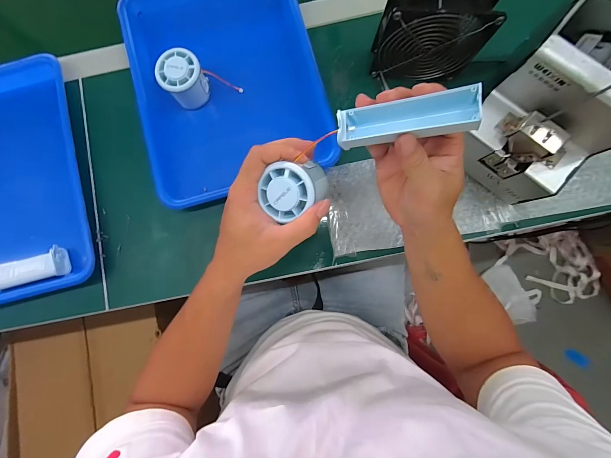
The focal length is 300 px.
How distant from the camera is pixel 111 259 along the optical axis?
16.12 inches

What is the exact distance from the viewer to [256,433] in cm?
25.1

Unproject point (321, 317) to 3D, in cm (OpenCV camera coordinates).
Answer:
(2.3, 13.5, 46.9)

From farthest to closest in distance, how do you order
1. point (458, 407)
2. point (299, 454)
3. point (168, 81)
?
point (168, 81) > point (458, 407) > point (299, 454)

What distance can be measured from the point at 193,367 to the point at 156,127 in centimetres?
31.4

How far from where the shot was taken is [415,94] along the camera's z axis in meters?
0.23

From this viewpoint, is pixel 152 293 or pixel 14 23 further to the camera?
pixel 14 23

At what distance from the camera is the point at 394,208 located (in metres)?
0.31

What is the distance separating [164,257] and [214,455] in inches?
10.14

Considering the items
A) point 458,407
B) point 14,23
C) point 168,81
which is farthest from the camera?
point 14,23

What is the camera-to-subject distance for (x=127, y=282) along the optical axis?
0.41 metres

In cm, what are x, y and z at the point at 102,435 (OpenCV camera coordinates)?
(-19.6, 19.8, 28.3)

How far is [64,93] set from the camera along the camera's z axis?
40.6 centimetres

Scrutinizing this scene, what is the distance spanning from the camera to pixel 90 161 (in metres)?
0.42

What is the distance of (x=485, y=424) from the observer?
256mm

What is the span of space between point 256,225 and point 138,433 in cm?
22.7

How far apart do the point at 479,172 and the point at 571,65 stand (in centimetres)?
13.7

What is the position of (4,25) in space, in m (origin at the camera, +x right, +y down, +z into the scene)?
(-0.792, -0.536, 0.727)

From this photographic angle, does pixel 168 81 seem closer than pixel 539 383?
No

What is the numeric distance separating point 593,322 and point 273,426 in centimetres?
152.9

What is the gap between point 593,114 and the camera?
0.32 meters

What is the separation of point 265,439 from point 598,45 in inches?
18.98
